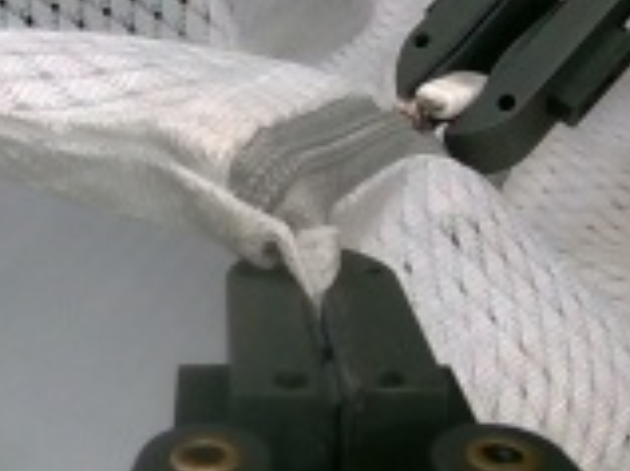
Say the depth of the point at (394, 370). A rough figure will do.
3 in

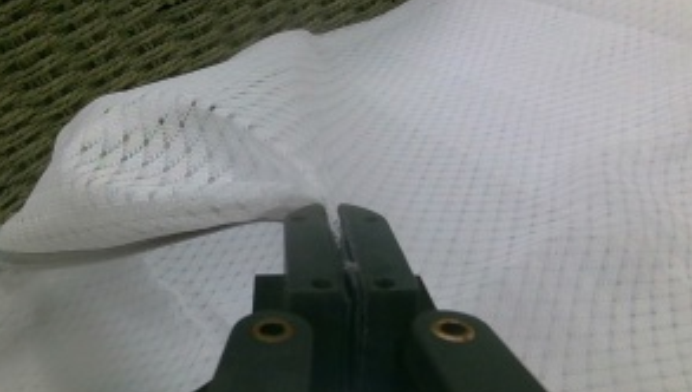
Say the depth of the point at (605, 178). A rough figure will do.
9 in

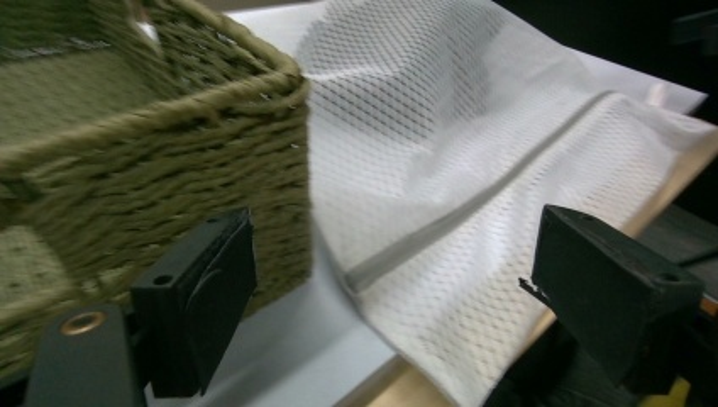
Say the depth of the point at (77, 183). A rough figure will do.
4 in

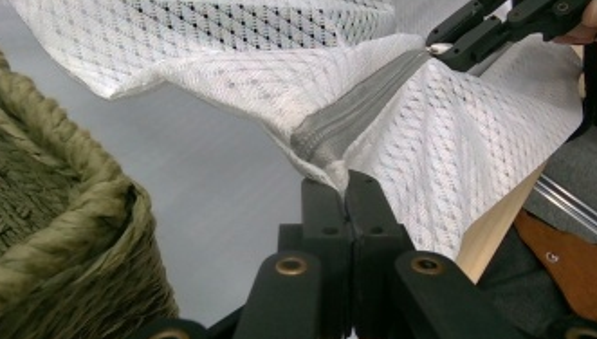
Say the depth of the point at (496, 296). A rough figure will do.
12 in

